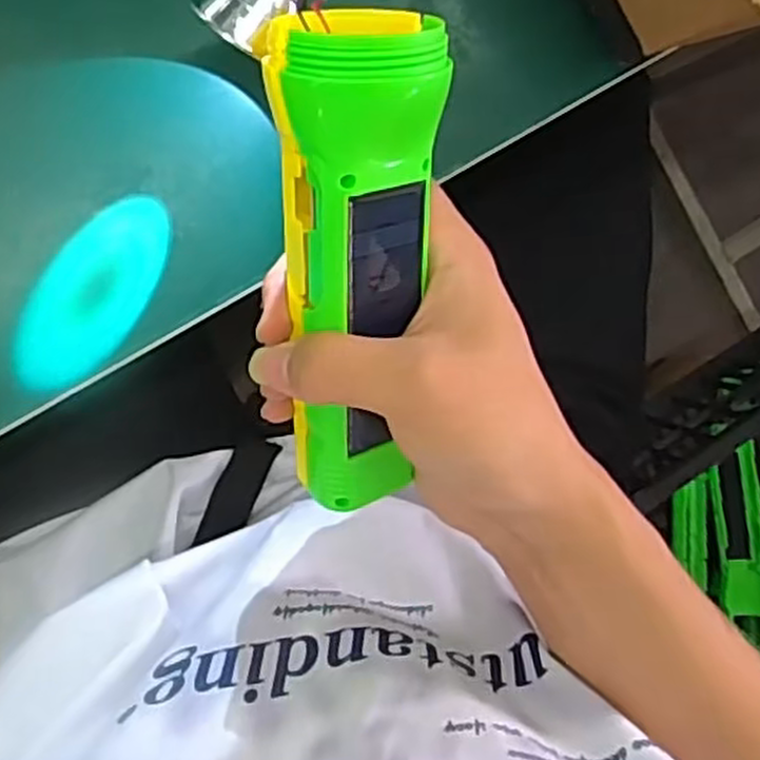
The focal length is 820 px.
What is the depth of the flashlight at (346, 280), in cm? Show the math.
Edge pixels: (349, 9), (394, 495)
Real size ≈ 15.8 cm
Size in the image = √((394 - 349)² + (495 - 9)²) = 488 px
Distance from the camera = focal length · real size / size in the image = 820 · 15.8 / 488 = 26.5 cm
